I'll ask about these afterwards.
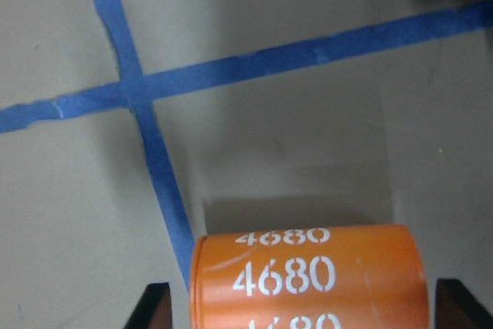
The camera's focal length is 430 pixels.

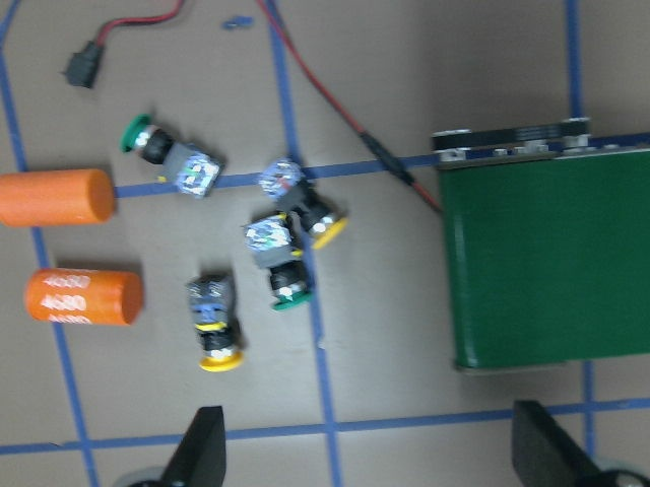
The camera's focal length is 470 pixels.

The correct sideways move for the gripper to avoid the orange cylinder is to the right.
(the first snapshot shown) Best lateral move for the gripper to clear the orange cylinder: left.
